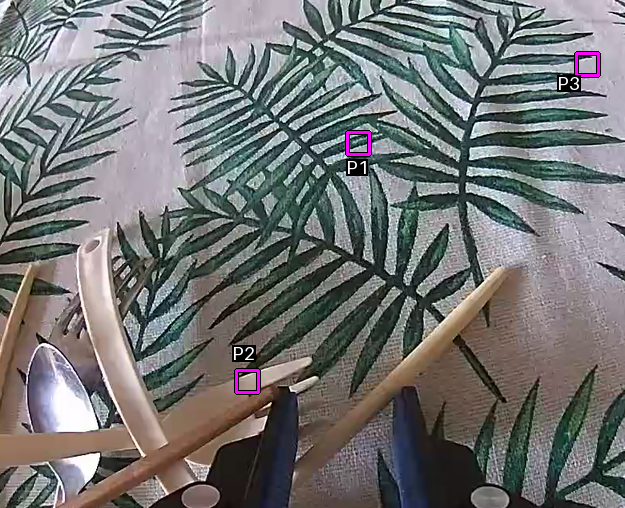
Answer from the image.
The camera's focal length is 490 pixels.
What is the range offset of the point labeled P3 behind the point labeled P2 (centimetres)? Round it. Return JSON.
{"value_cm": 3}

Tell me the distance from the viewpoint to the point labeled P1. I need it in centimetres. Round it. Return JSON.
{"value_cm": 17}

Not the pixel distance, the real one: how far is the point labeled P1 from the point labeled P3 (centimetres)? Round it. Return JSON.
{"value_cm": 10}

